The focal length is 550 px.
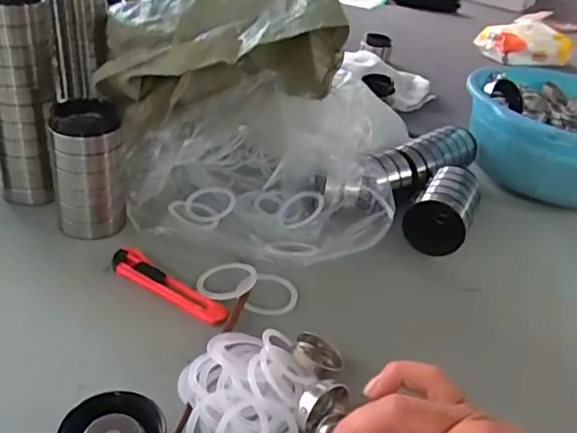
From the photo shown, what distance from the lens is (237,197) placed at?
66.4 cm

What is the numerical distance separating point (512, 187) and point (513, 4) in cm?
158.7

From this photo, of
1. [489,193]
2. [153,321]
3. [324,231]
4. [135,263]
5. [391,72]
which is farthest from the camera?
[391,72]

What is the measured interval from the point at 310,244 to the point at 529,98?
1.478ft

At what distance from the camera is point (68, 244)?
573mm

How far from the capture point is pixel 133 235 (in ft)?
1.951

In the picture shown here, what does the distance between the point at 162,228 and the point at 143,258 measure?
0.163 ft

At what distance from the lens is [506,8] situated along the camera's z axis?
2021 millimetres

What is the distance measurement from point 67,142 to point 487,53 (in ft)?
3.721

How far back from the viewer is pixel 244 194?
67.3cm

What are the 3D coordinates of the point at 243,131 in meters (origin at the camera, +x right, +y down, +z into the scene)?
(-0.058, -0.110, 0.716)

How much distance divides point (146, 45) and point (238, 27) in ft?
0.489

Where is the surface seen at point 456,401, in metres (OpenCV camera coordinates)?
(0.091, 0.101, 0.302)

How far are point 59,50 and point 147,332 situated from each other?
1.412 feet

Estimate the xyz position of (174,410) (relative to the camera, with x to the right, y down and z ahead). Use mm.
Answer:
(-86, 147, 420)

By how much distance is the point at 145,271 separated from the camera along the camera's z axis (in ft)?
1.745

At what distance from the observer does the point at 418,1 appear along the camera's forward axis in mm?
1836

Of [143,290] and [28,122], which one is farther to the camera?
[28,122]

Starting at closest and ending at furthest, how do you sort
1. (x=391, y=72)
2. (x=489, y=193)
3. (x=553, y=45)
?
(x=489, y=193) → (x=391, y=72) → (x=553, y=45)

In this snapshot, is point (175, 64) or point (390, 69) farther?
point (390, 69)

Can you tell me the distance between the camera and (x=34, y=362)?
1.437 ft

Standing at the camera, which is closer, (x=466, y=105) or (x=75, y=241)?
(x=75, y=241)

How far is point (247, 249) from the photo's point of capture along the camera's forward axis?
1.905 ft
